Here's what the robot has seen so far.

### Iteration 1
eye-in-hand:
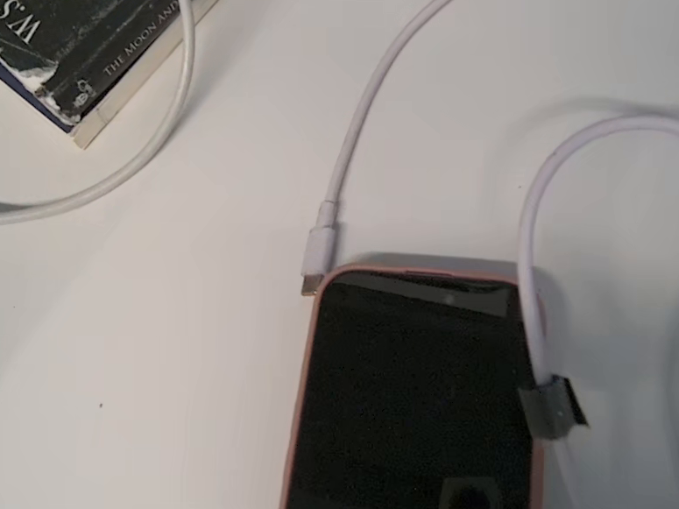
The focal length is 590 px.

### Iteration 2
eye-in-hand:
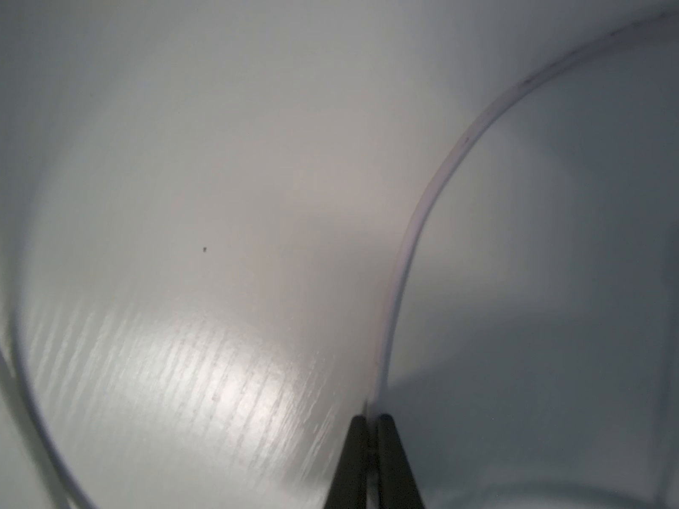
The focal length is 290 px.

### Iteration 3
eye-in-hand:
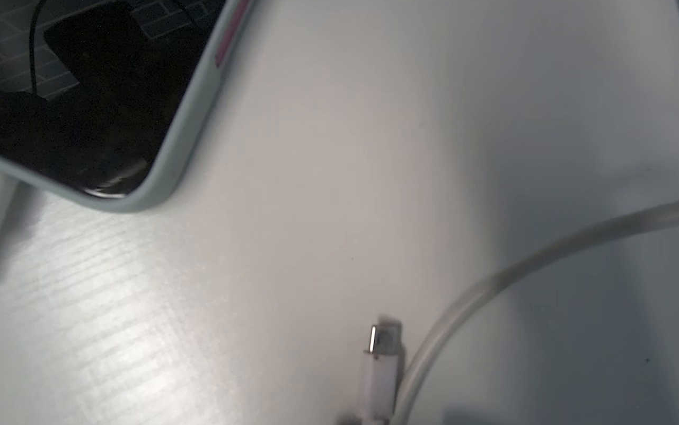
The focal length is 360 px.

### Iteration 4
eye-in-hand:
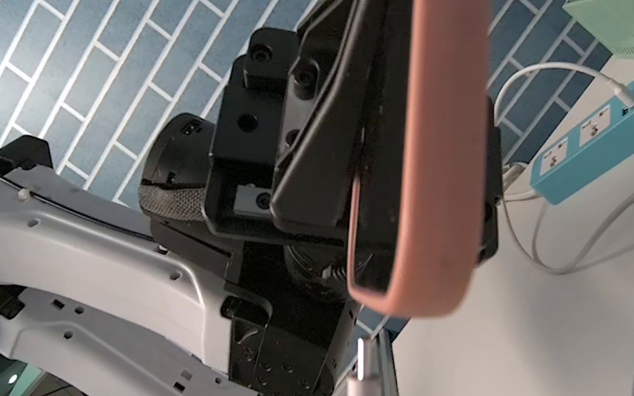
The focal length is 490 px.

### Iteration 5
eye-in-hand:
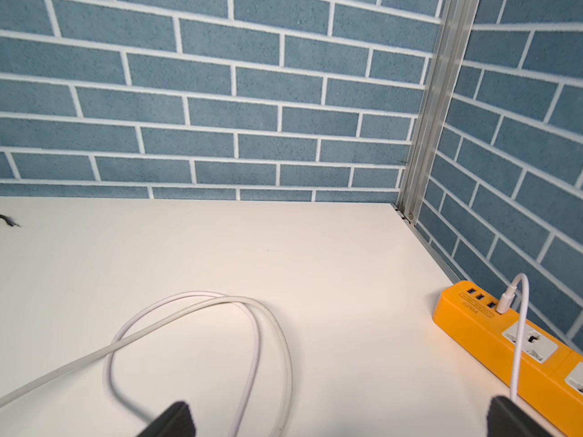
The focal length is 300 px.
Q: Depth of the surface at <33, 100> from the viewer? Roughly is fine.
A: 0.43 meters
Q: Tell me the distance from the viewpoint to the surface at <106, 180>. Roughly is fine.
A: 0.48 meters
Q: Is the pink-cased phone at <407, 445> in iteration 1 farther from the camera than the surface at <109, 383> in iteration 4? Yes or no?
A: no
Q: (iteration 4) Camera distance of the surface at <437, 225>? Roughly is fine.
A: 0.07 meters
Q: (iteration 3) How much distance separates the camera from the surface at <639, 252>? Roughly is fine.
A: 0.11 meters
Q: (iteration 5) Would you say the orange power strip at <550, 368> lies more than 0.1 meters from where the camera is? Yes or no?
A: yes
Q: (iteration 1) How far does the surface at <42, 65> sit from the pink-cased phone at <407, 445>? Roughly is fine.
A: 0.20 meters
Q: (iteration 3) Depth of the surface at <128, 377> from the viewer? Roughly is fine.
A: 0.10 meters
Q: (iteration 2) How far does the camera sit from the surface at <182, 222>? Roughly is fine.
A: 0.10 meters
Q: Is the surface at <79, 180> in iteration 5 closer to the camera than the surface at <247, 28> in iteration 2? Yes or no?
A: no
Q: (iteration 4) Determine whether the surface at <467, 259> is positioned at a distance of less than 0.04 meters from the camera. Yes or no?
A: no
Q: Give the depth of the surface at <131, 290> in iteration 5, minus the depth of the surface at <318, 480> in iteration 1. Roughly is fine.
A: 0.13 meters
